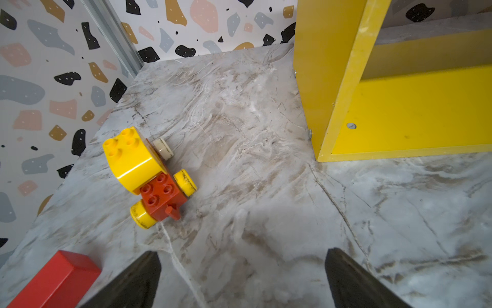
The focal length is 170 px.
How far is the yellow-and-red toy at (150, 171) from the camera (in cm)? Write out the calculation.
True size ≈ 8.7 cm
Edges: (130, 127), (170, 216)
Size in pixels = √((170 - 130)² + (216 - 127)²) = 98 px
Distance from the camera = focal length × true size / size in pixels = 170 × 8.7 / 98 = 15.1 cm
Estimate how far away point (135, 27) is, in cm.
37.9
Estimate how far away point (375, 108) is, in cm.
20.7
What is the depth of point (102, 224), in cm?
18.8
